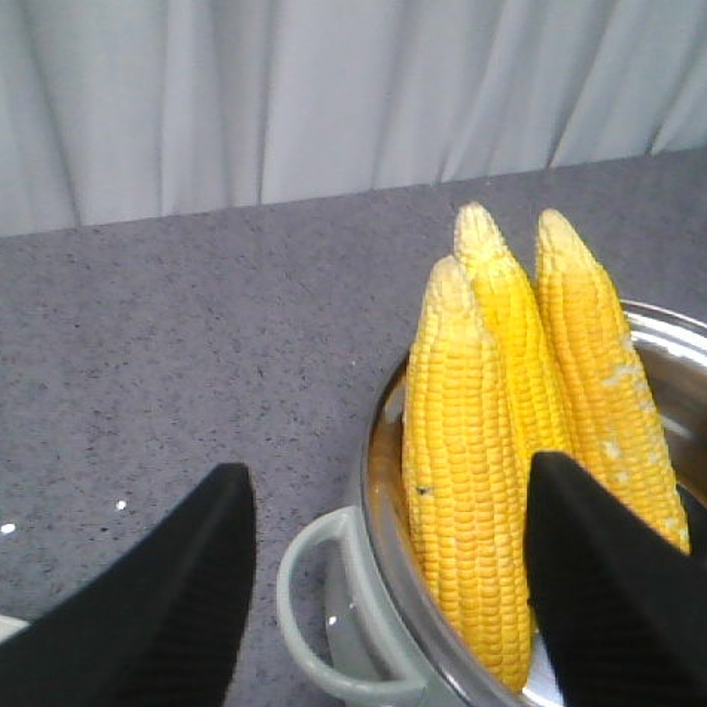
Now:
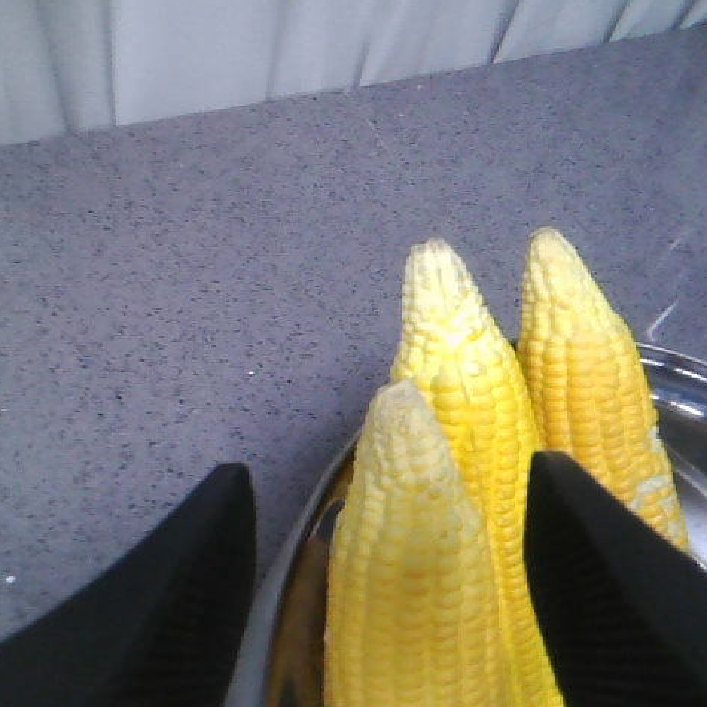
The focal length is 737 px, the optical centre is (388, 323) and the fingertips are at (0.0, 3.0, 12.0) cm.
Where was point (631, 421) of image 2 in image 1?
[608, 326]
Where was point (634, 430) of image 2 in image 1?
[610, 332]
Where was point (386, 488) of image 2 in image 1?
[438, 312]
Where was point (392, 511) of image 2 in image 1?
[442, 323]
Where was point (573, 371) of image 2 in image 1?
[567, 292]
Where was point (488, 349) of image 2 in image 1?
[506, 265]
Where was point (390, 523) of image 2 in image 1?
[441, 330]
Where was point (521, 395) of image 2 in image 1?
[528, 296]
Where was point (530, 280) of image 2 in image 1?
[539, 240]
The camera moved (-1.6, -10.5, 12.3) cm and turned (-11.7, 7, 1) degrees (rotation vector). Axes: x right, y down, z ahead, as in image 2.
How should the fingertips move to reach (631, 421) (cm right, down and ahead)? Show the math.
Match in image 1: (608, 326)
Lens distortion: small
Without the rotation = (608, 326) rotated by (11.7, -7, -1) degrees = (515, 172)
Parallax in y = 172 - 421 = -249 px
Pixels from centre = 172 - 323 = -151 px
Depth = (focal length * move down - pixels from centre * move ahead) / parallax = (737 * (-10.5) - (-151) * 12.3) / (-249) = (-7738.5 - (-1857.3)) / (-249) = -5881.2 / (-249) = 23.6 cm
Right of the camera = (x - centre x) * depth / focal length = (631 - 388) * 23.6 / 737 = 7.8 cm
Down from the camera = (y - centre y) * depth / focal length = (421 - 323) * 23.6 / 737 = 3.1 cm
Offset = (right, down, depth) - fingertips = (7.8, 3.1, 23.6) - (0.0, 3.0, 12.0) = (7.8, 0.1, 11.6) cm
If I closed now, would that point be between the fingertips? no
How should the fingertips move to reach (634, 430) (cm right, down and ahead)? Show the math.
Match in image 1: (610, 332)
Lens distortion: small
Without the rotation = (610, 332) rotated by (11.7, -7, -1) degrees = (517, 178)
Parallax in y = 178 - 430 = -252 px
Pixels from centre = 178 - 323 = -145 px
Depth = (focal length * move down - pixels from centre * move ahead) / parallax = (737 * (-10.5) - (-145) * 12.3) / (-252) = (-7738.5 - (-1783.5)) / (-252) = -5955 / (-252) = 23.6 cm
Right of the camera = (x - centre x) * depth / focal length = (634 - 388) * 23.6 / 737 = 7.9 cm
Down from the camera = (y - centre y) * depth / focal length = (430 - 323) * 23.6 / 737 = 3.4 cm
Offset = (right, down, depth) - fingertips = (7.9, 3.4, 23.6) - (0.0, 3.0, 12.0) = (7.9, 0.4, 11.6) cm
If I closed now, would that point be between the fingertips? no
